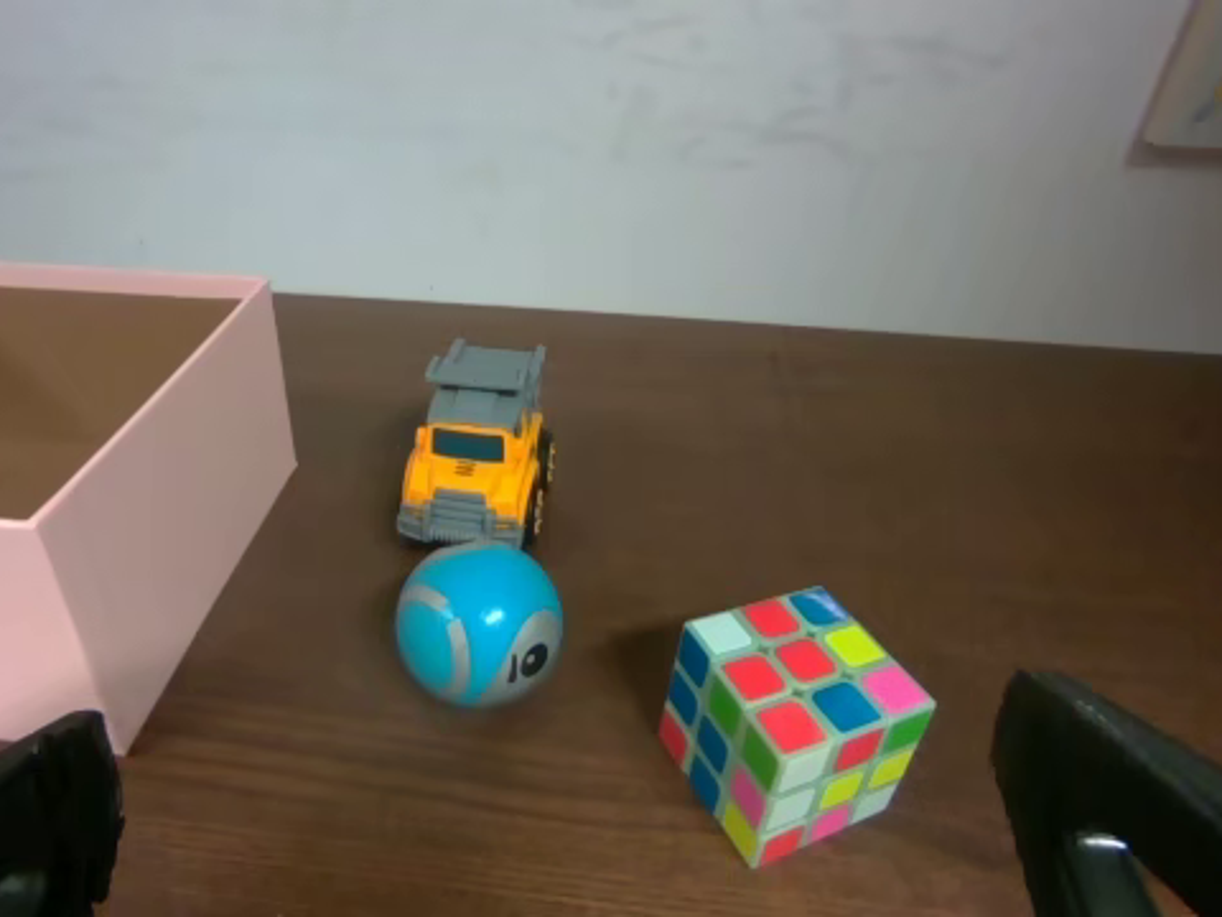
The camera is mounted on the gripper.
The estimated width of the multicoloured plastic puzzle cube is 75mm.
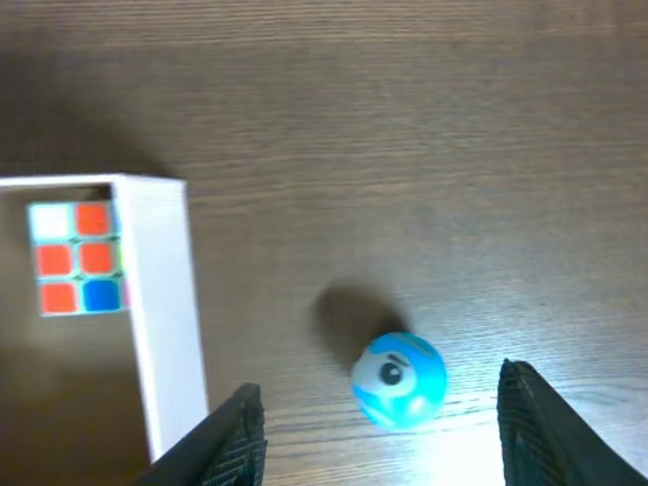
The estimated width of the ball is 55mm.
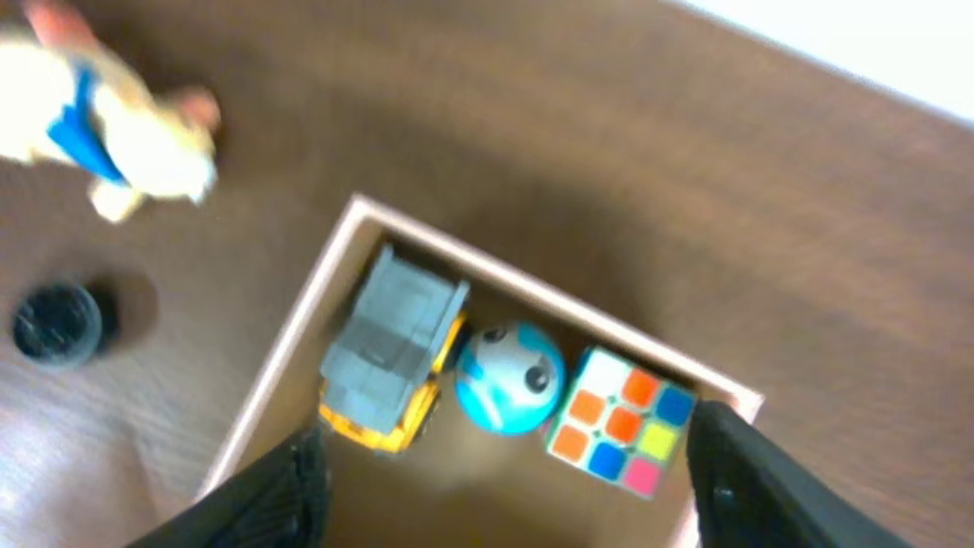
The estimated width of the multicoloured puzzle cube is 58mm.
